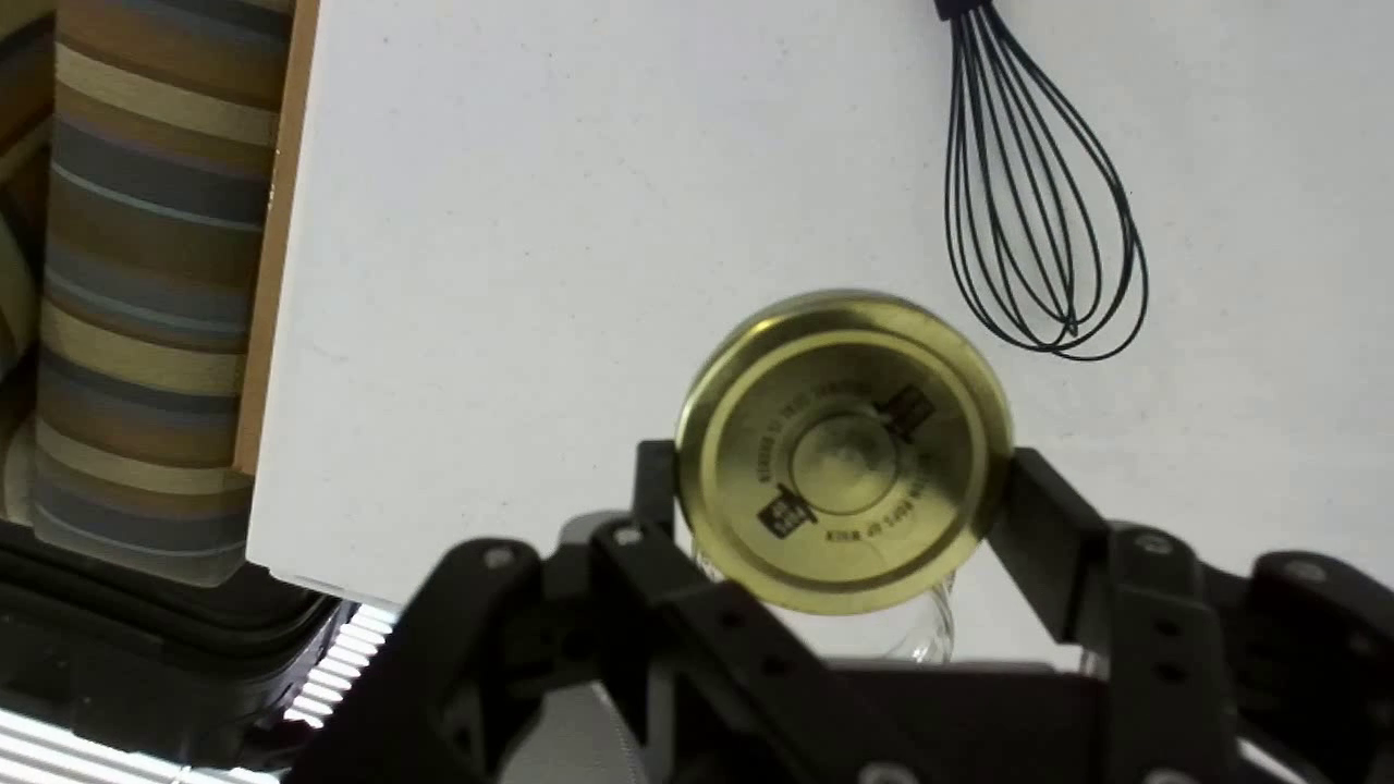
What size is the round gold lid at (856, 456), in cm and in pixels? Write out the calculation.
Real span ≈ 6.4 cm
Edge pixels: (684, 408), (997, 497)
Span in the image = √((997 - 684)² + (497 - 408)²) = 325 px
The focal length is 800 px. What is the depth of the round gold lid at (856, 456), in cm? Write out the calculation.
Depth = focal length × real span / span in the image = 800 × 6.4 / 325 = 15.8 cm
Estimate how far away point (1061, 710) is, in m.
0.090
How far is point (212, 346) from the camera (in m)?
0.422
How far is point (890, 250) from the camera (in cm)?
34.6
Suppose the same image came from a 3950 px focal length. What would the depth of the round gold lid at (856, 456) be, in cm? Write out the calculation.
Depth = focal length × real span / span in the image = 3950 × 6.4 / 325 = 77.8 cm
